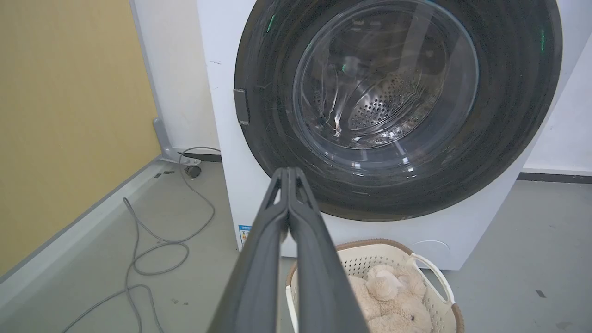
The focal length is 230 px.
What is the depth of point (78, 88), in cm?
67.3
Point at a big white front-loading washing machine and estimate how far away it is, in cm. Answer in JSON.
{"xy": [387, 94], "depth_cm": 43.2}
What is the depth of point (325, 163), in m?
0.47
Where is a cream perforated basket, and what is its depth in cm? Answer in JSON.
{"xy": [366, 253], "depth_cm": 53.5}
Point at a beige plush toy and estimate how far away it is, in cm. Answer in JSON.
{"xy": [389, 295], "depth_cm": 43.9}
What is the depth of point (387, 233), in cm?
54.5
